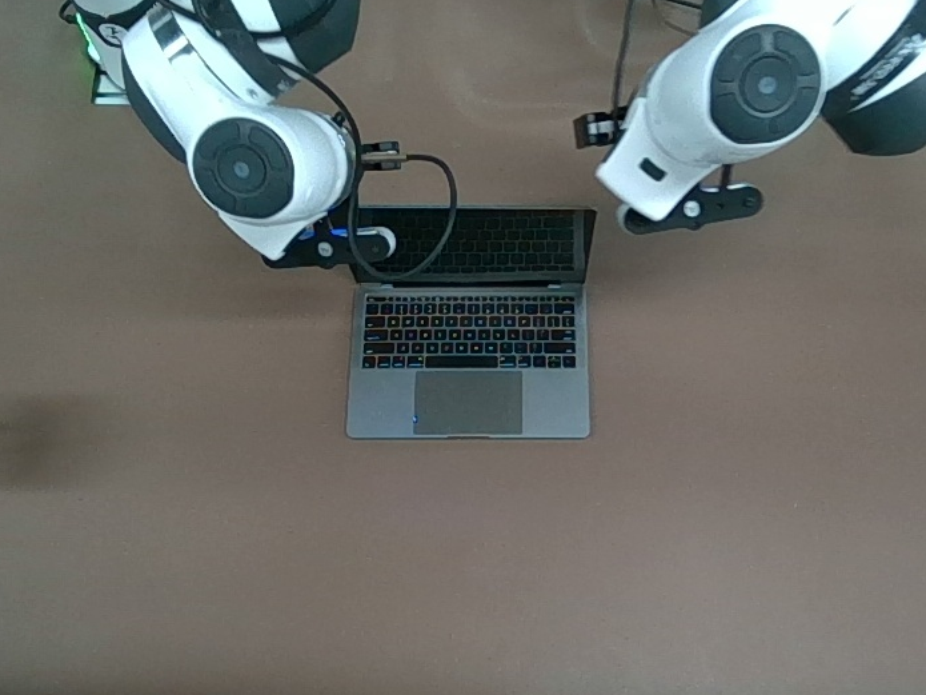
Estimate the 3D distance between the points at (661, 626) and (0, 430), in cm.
85.5
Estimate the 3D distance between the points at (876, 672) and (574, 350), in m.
0.52
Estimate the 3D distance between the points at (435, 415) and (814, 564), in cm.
49.5
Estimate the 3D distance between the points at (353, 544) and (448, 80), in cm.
67.2
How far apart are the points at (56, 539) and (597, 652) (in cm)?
66.3
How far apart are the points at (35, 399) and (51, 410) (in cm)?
2.8
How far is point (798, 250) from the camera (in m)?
1.18
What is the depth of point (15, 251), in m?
1.18
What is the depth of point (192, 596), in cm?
102.8
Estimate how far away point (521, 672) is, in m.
1.00
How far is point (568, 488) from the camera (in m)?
1.07
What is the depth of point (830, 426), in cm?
109.5
